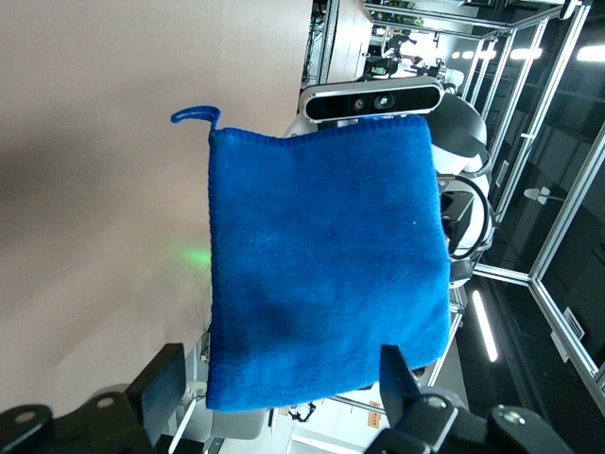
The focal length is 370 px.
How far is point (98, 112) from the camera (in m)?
0.484
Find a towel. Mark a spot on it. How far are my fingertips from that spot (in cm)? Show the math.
Where the fingertips would meet: pixel (282, 369), depth ≈ 16.4 cm
Towel: pixel (331, 262), depth ≈ 16.0 cm
Ahead = object depth - fingertip depth = 16.0 - 16.4 = -0.4 cm
Right of the fingertips ≈ 2.2 cm
Down from the fingertips ≈ -4.9 cm
Straight-line distance = √(ahead² + right² + down²) = √((-0.4)² + 2.2² + (-4.9)²) = 5.4 cm
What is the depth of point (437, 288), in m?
0.163
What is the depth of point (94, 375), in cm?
59.9
